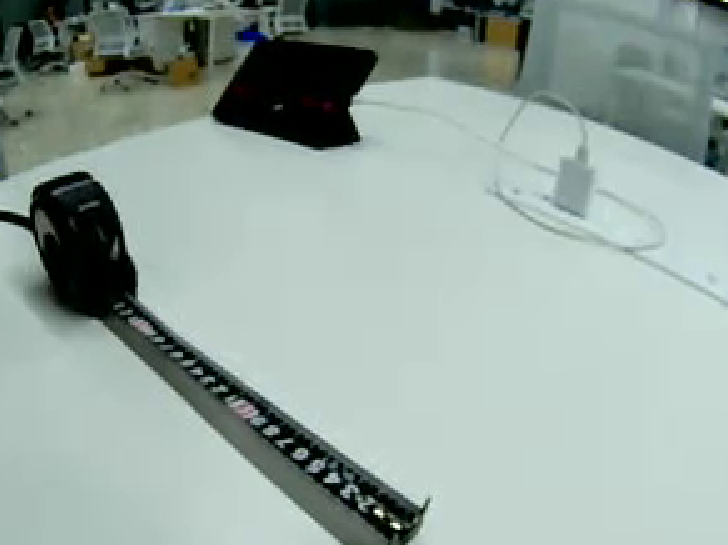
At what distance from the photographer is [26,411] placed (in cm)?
23.3

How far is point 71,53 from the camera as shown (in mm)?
4318

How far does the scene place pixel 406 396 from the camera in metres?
0.28

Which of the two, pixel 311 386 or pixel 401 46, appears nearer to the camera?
pixel 311 386

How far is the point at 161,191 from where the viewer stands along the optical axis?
488 millimetres

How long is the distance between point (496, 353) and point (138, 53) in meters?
4.74

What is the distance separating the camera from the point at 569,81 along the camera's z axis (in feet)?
3.69

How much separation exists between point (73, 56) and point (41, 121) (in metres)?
1.69

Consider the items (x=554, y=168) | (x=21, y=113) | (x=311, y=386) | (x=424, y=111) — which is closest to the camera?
(x=311, y=386)

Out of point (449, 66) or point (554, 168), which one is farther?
point (449, 66)

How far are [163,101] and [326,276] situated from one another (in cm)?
363.7

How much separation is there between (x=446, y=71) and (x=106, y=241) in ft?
14.63

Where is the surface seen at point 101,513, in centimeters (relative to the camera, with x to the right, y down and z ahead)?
(-11.1, 10.5, 19.1)

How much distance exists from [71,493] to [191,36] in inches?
187.91

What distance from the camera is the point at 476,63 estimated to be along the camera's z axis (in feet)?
15.34

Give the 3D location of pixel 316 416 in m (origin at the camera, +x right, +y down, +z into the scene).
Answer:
(-0.023, 0.072, 0.259)

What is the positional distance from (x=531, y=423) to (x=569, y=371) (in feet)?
0.19

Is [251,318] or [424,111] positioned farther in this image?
[424,111]

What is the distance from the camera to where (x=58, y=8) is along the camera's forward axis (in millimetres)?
4487

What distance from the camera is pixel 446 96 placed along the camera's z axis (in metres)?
0.96

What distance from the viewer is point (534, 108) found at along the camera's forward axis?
963 mm

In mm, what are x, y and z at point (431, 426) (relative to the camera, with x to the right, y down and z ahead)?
(36, 77, 261)

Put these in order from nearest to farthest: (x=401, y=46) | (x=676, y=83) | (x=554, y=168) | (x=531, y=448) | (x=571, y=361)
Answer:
(x=531, y=448), (x=571, y=361), (x=554, y=168), (x=676, y=83), (x=401, y=46)
